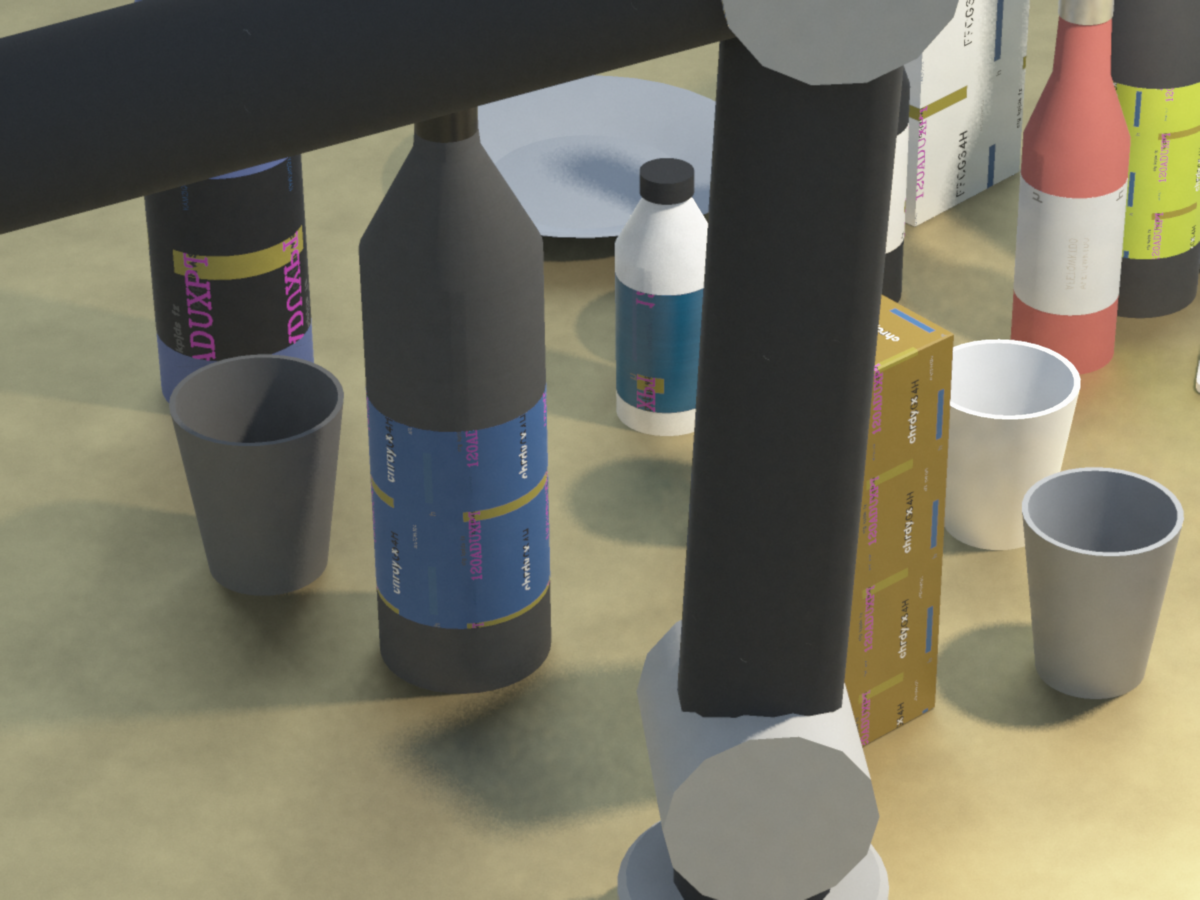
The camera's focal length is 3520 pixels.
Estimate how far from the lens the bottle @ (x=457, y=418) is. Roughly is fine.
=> The camera is 6 feet from the bottle @ (x=457, y=418).
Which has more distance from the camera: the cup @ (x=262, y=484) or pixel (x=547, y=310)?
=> Farther: pixel (x=547, y=310)
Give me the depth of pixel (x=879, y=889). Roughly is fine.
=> Looks like 5 feet.
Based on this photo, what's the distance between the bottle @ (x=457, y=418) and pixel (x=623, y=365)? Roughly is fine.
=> I get 1 foot.
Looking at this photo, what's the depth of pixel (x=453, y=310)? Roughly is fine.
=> I'd estimate 5 feet.
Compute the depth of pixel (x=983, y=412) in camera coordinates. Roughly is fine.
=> About 6 feet from the camera.
